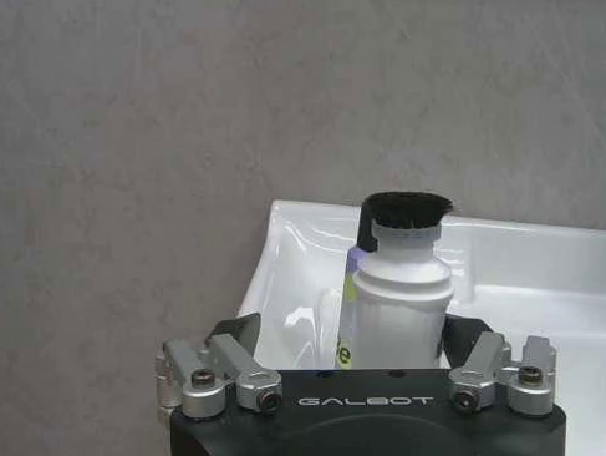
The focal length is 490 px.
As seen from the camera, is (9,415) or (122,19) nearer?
(122,19)

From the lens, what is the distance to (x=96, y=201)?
1.757 ft

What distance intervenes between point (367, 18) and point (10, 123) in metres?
0.386

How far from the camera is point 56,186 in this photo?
20.99 inches

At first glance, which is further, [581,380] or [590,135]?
[590,135]

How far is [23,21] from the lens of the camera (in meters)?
0.488

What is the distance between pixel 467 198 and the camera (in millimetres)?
521

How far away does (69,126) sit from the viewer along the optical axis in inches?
20.27

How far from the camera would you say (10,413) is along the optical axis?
61.5 cm

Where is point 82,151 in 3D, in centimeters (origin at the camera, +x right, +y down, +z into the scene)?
(-23.3, -8.1, 52.1)

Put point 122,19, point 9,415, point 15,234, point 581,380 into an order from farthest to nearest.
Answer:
point 9,415
point 15,234
point 122,19
point 581,380

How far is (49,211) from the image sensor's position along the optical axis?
0.541 m

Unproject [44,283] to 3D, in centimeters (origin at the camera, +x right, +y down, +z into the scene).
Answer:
(-29.4, 6.3, 56.5)

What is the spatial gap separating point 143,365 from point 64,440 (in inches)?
6.01

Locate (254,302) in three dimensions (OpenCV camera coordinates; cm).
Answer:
(-3.4, 5.2, 34.4)

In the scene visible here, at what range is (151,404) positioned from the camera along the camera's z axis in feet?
1.998

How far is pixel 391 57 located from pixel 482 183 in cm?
16.5

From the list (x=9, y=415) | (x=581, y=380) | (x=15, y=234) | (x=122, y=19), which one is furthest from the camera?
(x=9, y=415)

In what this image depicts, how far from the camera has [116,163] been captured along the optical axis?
52.3cm

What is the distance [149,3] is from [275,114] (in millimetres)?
163

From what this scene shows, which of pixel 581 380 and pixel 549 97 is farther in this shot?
pixel 549 97

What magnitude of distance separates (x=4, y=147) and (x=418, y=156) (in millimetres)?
439

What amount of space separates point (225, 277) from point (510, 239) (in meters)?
0.315
